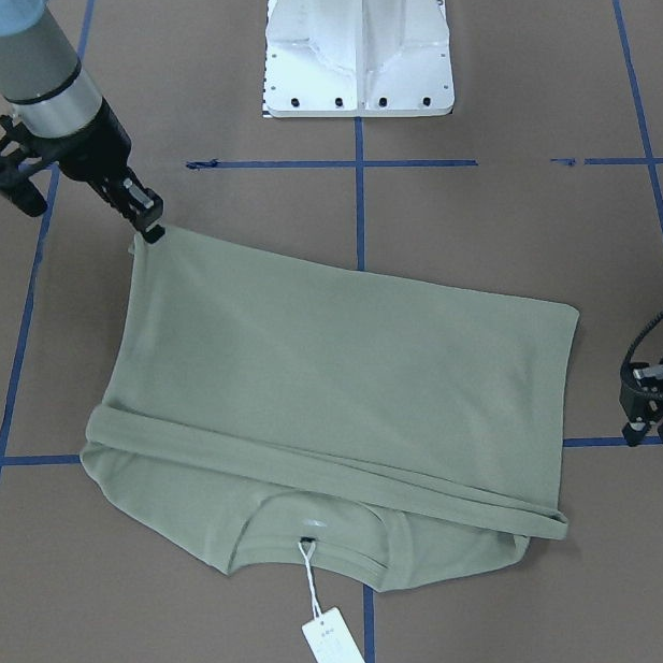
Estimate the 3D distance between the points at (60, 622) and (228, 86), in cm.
71.7
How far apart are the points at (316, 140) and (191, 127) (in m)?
0.17
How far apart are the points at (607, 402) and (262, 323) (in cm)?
41.9
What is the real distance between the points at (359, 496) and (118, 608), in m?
0.27
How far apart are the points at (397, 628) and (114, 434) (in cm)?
37.3
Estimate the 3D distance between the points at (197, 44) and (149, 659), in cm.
82.4
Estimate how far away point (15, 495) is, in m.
0.79
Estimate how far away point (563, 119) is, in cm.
104.7
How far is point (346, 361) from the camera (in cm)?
87.0
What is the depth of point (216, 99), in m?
1.03
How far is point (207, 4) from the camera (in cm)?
111.5
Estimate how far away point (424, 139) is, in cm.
101.9
